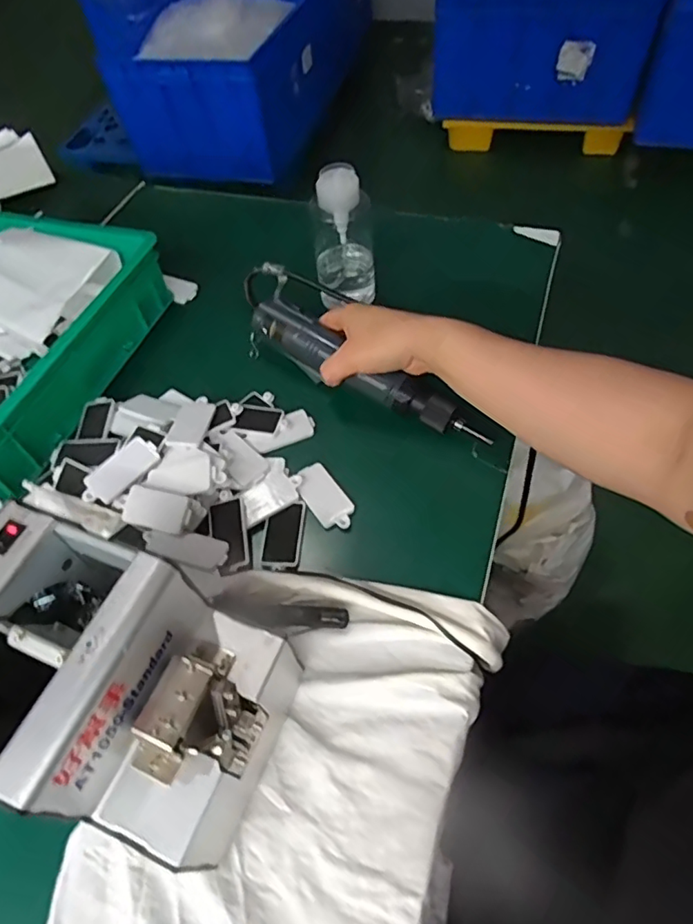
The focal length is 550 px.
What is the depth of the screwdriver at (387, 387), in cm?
52.0
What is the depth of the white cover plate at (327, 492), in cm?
48.3
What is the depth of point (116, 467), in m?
0.483
